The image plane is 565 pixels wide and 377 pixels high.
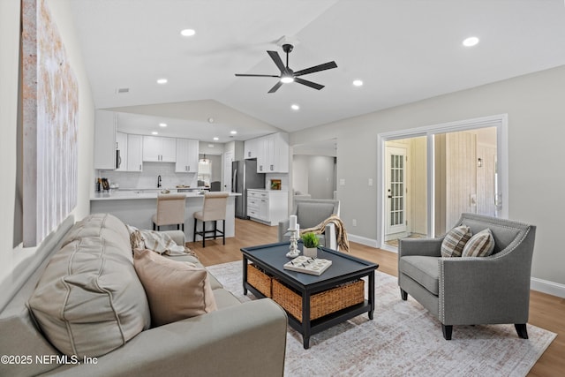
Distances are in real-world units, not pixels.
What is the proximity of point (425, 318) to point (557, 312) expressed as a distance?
132 centimetres

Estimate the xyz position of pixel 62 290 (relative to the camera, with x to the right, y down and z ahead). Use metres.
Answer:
(-0.66, 0.31, 0.80)

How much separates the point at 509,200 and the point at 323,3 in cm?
304

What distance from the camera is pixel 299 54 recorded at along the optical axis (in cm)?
352

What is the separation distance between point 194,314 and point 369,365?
1306mm

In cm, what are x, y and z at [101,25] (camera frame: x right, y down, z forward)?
(-146, -132, 217)

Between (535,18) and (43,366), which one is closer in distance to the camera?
(43,366)

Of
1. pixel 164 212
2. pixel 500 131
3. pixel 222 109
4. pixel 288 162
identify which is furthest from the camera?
pixel 288 162

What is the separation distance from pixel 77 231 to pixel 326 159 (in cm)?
909

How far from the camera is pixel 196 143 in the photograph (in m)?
7.72

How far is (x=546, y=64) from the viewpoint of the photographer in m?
2.80

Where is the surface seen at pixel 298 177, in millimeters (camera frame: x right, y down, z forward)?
(578, -406, 9461)

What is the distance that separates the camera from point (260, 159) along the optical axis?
24.3 ft

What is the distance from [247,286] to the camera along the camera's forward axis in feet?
8.82

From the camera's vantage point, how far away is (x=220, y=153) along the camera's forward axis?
29.3 feet

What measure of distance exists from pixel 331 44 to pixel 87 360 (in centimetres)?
350

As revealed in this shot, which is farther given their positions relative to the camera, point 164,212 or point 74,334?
point 164,212

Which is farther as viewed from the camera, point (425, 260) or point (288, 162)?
point (288, 162)

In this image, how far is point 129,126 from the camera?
596 cm

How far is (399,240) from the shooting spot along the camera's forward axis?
2.62 metres

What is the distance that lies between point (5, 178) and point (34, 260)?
53 centimetres

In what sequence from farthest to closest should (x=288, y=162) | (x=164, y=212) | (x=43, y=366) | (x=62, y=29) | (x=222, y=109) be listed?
(x=288, y=162) > (x=222, y=109) > (x=164, y=212) > (x=62, y=29) > (x=43, y=366)

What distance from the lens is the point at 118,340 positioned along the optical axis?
857mm
